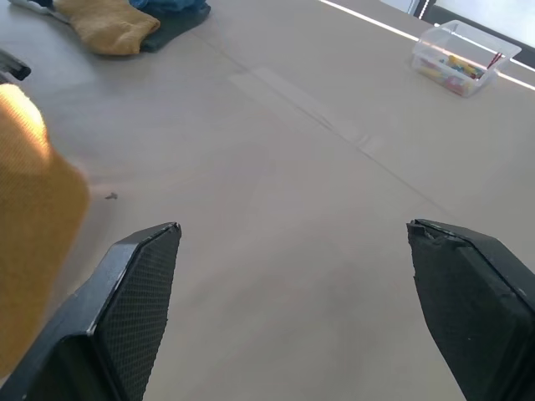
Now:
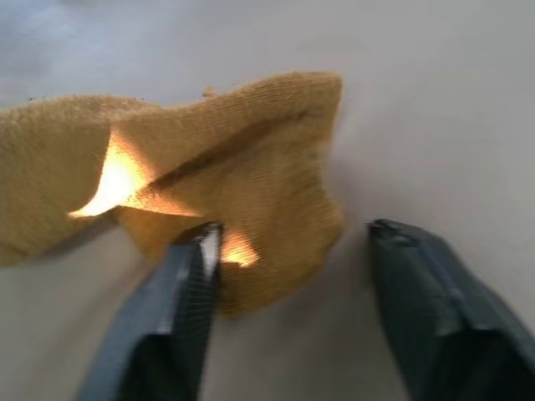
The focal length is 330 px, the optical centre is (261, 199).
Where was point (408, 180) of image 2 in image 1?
[255, 228]
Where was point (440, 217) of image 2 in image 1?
[262, 246]
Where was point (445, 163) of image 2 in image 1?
[274, 225]
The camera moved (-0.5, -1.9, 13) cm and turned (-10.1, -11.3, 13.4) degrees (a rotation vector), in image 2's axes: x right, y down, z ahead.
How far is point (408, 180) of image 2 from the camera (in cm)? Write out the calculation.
Match in image 1: (255, 228)
Lens distortion: small
Without the rotation = (255, 228) rotated by (10.1, 11.3, -13.4) degrees = (320, 163)
Shift in x = 320 - 408 = -88 px
Pixels from centre = 320 - 261 = 59 px
Depth = (focal length × move right - pixels from centre × move ahead) / shift = (330 × (-0.5) - 59 × 13) / (-88) = (-165 - 767) / (-88) = -932 / (-88) = 10.6 cm
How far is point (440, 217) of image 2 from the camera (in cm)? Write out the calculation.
Match in image 1: (262, 246)
Lens distortion: small
Without the rotation = (262, 246) rotated by (10.1, 11.3, -13.4) degrees = (332, 179)
Shift in x = 332 - 440 = -108 px
Pixels from centre = 332 - 261 = 71 px
Depth = (focal length × move right - pixels from centre × move ahead) / shift = (330 × (-0.5) - 71 × 13) / (-108) = (-165 - 923) / (-108) = -1088 / (-108) = 10.1 cm
